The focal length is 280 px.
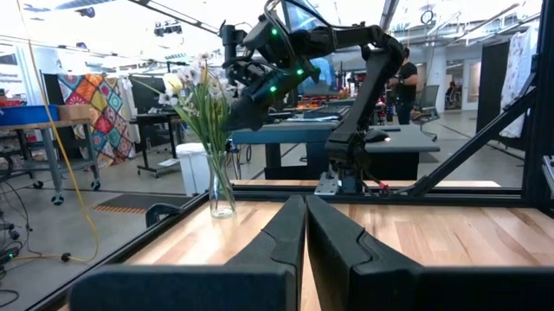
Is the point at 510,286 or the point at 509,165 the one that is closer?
the point at 510,286

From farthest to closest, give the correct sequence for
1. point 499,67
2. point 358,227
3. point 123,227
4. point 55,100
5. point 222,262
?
point 55,100, point 499,67, point 123,227, point 222,262, point 358,227

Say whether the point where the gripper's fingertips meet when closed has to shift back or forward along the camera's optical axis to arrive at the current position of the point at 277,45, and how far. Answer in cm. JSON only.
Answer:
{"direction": "forward", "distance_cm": 36.6}

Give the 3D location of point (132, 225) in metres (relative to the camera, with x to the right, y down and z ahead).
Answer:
(-1.353, 0.618, 2.568)

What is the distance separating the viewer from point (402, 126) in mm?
1316

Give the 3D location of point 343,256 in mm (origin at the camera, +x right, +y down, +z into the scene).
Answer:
(14, 22, 63)

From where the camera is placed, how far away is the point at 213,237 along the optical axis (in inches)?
20.74

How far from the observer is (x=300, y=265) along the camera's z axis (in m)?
0.06

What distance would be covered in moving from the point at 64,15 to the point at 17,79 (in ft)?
4.21

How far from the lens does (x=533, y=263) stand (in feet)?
1.26

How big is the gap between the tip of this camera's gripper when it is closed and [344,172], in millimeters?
566

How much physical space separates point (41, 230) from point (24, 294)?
1114mm

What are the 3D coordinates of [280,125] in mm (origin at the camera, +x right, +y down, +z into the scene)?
(5, -122, 1052)

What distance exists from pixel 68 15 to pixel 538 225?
244.99 inches

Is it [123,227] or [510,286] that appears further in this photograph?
[123,227]

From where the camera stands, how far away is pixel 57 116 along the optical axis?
3.36 meters

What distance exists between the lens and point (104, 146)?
502.4 centimetres

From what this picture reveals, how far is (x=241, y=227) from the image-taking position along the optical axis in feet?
1.83

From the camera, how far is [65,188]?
3679 mm

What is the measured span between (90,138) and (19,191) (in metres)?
1.18

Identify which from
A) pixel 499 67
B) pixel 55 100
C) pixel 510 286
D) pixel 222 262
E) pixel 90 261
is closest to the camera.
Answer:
pixel 510 286

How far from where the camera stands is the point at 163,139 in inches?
200.56

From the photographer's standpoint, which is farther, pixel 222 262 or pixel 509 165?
pixel 509 165

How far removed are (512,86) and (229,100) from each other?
436.2 centimetres

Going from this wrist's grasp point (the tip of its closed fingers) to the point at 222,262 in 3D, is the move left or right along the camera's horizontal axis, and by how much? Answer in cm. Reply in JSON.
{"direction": "left", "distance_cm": 10.0}

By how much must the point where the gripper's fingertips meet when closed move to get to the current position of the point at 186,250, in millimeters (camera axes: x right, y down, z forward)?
(-172, 141, 376)

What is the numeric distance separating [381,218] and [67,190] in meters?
4.34
